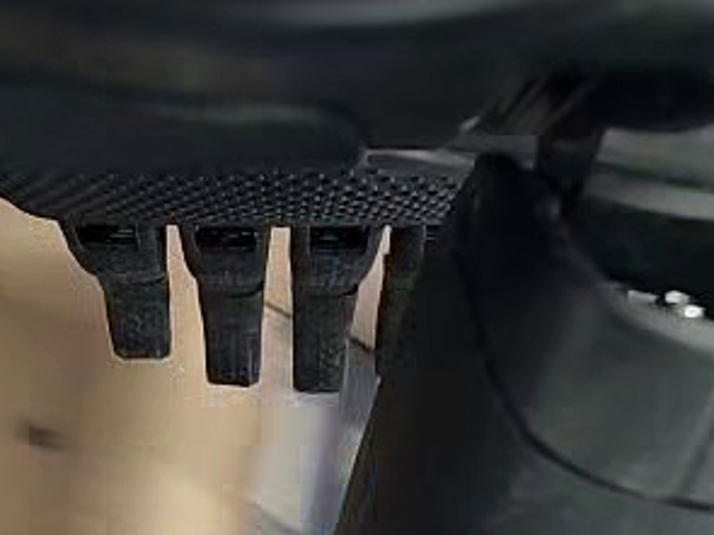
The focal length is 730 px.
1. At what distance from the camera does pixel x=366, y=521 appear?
7.7 cm
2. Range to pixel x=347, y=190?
9.2 cm
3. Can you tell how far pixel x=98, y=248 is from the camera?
13.2 cm
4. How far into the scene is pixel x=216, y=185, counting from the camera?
8.8 cm
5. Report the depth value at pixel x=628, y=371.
5.8 cm
